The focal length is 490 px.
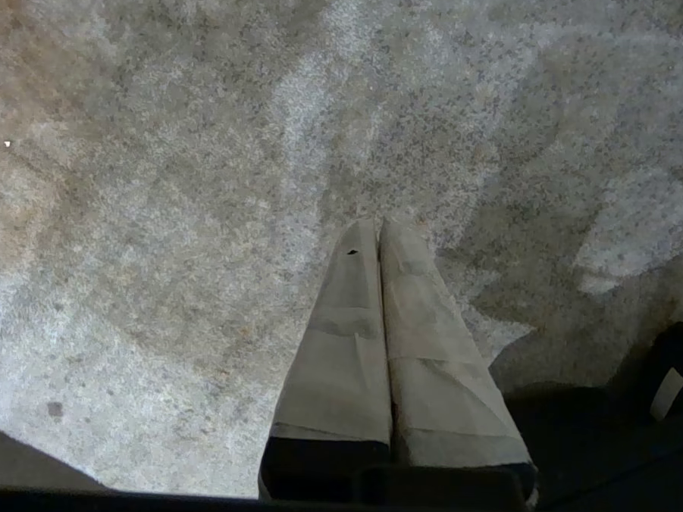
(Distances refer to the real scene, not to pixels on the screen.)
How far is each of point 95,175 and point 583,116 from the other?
0.417 m

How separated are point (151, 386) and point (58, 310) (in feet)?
0.402

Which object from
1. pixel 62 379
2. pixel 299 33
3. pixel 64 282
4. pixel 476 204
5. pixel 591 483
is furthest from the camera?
pixel 62 379

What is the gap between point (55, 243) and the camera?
0.458 metres

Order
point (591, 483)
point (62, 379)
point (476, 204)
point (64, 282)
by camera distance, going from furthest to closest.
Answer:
point (62, 379)
point (64, 282)
point (476, 204)
point (591, 483)

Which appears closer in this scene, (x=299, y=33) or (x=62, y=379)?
(x=299, y=33)

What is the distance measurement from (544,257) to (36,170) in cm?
46.4

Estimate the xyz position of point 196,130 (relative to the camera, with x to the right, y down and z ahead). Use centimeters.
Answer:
(-12.3, -10.6, 41.2)

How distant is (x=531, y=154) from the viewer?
0.413 metres

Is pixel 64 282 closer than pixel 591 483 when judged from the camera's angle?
No

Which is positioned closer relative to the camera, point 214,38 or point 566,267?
point 214,38

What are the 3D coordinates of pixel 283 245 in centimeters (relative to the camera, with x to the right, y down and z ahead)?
(-5.3, -0.9, 45.1)

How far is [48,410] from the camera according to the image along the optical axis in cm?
54.0

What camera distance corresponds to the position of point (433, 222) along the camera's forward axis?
44.0cm

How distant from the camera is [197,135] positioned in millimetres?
414

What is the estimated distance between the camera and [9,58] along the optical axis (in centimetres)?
39.4

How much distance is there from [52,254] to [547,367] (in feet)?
1.634

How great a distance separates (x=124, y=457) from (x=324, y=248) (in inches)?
14.08

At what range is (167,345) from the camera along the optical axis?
1.633 ft

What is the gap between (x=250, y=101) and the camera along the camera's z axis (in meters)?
0.402

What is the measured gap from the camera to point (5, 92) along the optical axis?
0.405m

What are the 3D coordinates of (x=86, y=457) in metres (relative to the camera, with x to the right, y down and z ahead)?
(-0.300, 0.237, 0.568)

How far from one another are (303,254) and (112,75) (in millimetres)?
219
